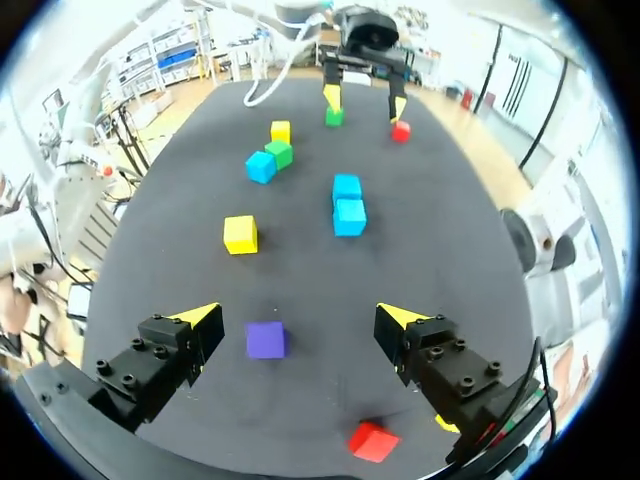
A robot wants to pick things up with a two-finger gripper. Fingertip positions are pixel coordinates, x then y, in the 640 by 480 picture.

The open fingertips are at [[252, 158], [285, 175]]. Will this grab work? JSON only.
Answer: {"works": true}

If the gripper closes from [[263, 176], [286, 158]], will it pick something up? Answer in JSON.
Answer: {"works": false, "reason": "too_narrow"}

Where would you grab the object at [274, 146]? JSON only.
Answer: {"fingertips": [[240, 164], [279, 187]]}

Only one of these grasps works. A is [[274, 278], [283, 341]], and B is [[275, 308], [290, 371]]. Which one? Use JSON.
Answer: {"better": "B", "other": "finger_hits_object"}

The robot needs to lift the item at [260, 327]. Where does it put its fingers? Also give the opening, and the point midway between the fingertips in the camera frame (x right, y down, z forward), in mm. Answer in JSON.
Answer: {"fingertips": [[241, 341], [299, 341]], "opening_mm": 53, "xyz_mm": [-32, 98, 169]}

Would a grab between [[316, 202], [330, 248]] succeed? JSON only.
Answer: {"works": false, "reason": "slips"}

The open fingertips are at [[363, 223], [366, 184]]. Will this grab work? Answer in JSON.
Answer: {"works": false, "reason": "finger_hits_object"}

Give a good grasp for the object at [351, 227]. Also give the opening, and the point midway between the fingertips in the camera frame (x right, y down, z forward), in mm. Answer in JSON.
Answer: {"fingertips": [[324, 221], [368, 222]], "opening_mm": 53, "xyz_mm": [48, -12, 243]}

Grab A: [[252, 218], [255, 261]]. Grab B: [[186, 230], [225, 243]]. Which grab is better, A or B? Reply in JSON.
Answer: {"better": "A", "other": "finger_hits_object"}

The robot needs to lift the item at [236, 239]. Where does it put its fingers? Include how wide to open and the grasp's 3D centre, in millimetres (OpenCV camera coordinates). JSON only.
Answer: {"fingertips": [[220, 241], [266, 237]], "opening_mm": 52, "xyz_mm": [-69, 8, 225]}

